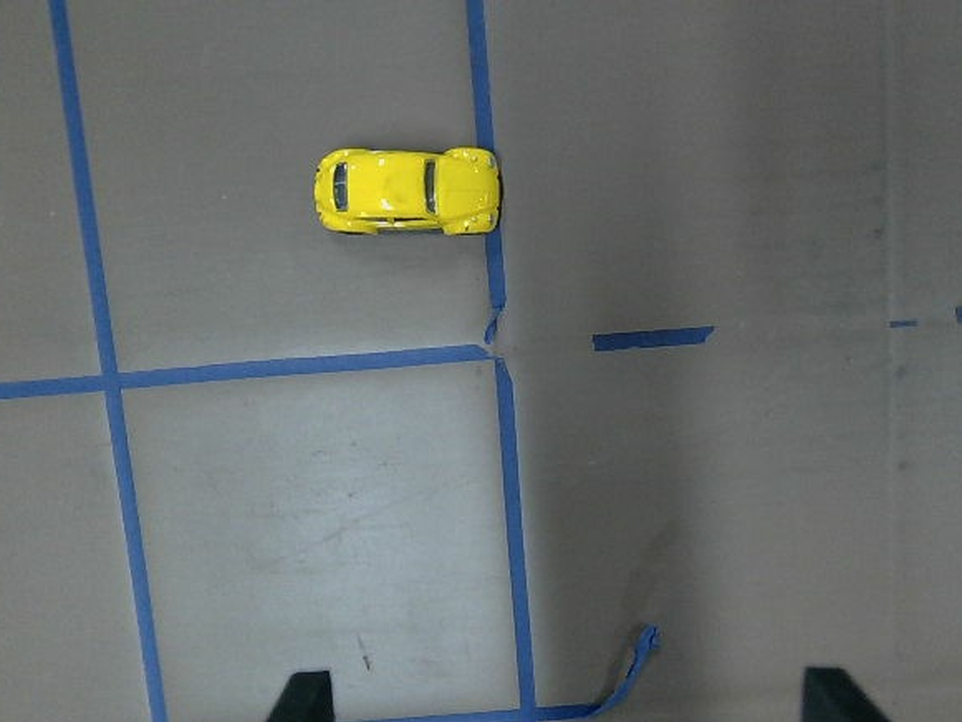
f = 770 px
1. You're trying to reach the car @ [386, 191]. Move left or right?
left
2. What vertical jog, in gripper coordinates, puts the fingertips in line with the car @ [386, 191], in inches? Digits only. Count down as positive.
-5.7
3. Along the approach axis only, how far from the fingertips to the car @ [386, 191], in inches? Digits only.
11.0
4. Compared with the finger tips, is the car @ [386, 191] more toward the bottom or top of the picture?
top
